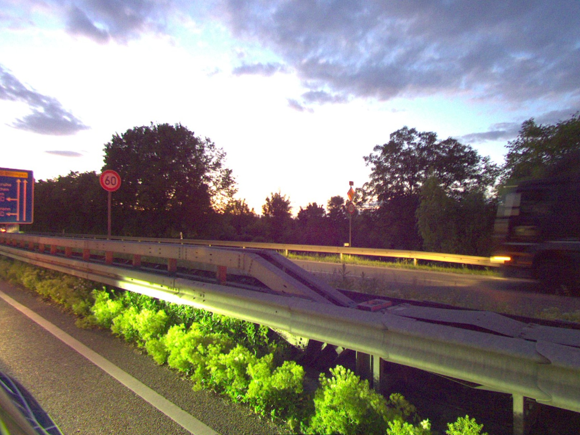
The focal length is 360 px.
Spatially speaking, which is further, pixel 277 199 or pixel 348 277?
pixel 277 199

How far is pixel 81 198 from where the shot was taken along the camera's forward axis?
5178 cm

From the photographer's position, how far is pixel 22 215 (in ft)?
76.0

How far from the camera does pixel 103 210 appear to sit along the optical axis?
44.6m

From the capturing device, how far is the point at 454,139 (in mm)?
32522

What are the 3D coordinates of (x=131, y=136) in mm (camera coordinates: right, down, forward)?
(-16664, -8302, 39020)

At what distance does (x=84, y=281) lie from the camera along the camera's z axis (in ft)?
23.8

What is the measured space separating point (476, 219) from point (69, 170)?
55557 mm

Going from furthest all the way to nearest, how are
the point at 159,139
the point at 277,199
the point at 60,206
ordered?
1. the point at 60,206
2. the point at 277,199
3. the point at 159,139

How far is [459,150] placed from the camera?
33221 mm

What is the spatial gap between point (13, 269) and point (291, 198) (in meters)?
33.6

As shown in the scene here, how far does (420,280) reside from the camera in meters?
11.2

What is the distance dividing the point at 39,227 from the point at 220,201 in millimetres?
54151

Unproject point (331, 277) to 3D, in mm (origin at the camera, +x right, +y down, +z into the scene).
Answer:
(1357, 1909, 11699)

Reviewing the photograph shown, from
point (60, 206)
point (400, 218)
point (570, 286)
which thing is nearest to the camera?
point (570, 286)

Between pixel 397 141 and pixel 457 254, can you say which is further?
pixel 397 141

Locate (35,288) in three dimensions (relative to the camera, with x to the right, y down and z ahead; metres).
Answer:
(-5.57, 1.50, 8.22)

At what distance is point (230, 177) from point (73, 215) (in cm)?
3351

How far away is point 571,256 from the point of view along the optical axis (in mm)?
9228

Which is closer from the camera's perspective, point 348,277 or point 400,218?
point 348,277

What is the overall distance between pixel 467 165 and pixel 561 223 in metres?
27.1

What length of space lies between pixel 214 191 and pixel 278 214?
7563 millimetres

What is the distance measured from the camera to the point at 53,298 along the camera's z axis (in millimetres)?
7089
